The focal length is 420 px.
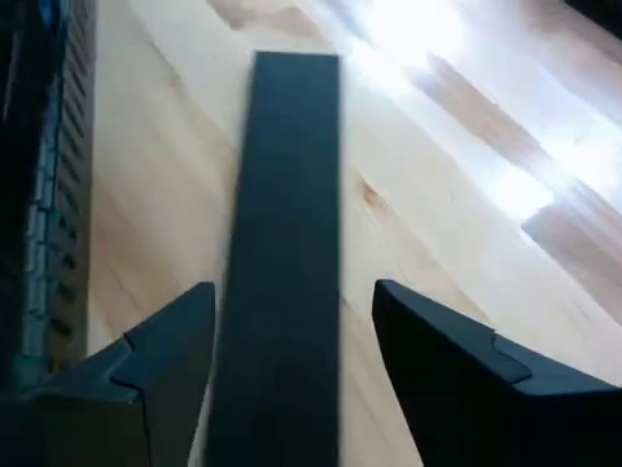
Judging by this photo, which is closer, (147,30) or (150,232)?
(150,232)

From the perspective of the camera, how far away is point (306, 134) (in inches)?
8.64

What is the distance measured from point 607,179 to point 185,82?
22.7 cm

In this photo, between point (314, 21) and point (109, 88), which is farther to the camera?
point (314, 21)

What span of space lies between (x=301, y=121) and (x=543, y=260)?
134mm

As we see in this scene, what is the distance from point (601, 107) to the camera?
0.25 m

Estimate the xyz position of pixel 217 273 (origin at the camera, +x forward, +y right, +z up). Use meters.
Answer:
(0.185, -0.042, -0.017)

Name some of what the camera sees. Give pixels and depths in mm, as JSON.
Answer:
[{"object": "flat black strip", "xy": [284, 222], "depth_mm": 197}]

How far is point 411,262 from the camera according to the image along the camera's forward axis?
19.7 centimetres

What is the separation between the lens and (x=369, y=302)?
18.7cm

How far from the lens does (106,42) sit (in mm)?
236

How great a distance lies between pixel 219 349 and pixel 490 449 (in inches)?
4.88

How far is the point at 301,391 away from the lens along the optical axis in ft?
0.55

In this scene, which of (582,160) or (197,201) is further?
(582,160)

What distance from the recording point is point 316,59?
0.24 meters

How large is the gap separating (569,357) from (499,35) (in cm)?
19.0

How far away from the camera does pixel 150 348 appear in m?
0.07

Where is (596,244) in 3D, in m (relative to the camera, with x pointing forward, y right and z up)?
(0.211, 0.134, -0.005)
